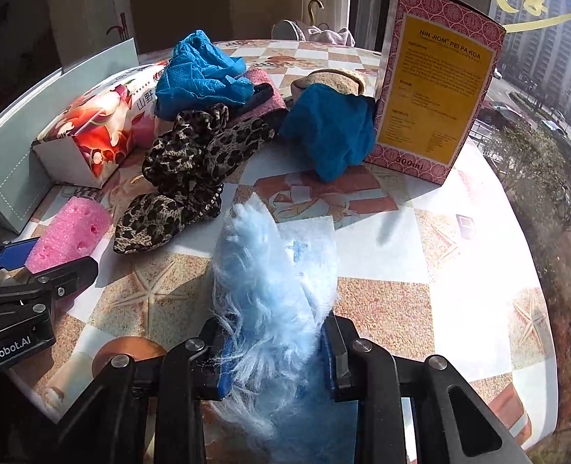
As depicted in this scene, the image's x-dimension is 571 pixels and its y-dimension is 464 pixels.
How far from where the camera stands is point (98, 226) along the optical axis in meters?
0.14

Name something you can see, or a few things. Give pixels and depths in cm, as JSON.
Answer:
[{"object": "tall red-and-yellow carton", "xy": [437, 89], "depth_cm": 13.0}]

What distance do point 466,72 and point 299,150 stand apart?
0.15 m

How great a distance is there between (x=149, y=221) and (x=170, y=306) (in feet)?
0.17

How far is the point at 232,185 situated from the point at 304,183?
5.3 cm

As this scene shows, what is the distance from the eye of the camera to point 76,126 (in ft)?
0.44

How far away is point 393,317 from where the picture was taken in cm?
12.3

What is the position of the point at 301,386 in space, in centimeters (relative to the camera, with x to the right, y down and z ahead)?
(0.6, 5.5, 7.7)

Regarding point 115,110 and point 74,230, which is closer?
point 74,230

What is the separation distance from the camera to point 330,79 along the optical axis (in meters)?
0.23

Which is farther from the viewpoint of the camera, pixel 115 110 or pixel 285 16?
pixel 285 16

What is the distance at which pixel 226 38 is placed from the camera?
0.85 m

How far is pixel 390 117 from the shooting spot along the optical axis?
0.16 metres

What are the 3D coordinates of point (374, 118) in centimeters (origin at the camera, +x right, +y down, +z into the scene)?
(6.7, -8.5, 16.8)

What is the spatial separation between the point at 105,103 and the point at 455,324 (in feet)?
1.00

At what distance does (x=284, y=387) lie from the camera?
0.08 meters

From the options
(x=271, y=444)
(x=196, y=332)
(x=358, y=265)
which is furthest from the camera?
(x=358, y=265)

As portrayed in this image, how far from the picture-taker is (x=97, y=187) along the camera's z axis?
175 mm
